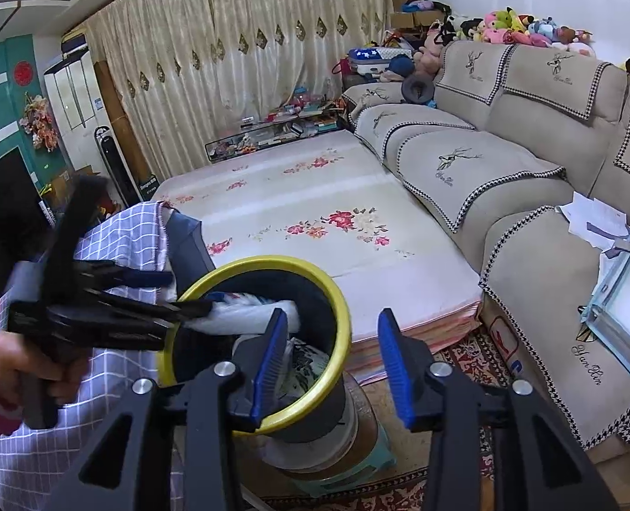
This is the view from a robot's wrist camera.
the floral mattress at (335, 205) depth from viewpoint: 134cm
distance between the floral mattress at (335, 205) and the round stool at (371, 427): 106cm
depth to the white roll at (253, 314): 32cm
the checked purple cloth at (125, 241) depth (from camera): 40cm
camera distance difference the point at (364, 12) vs the round stool at (371, 427): 140cm
Euclidean the checked purple cloth at (125, 241)–the white roll at (253, 314): 28cm
distance from camera to the point at (445, 265): 90cm
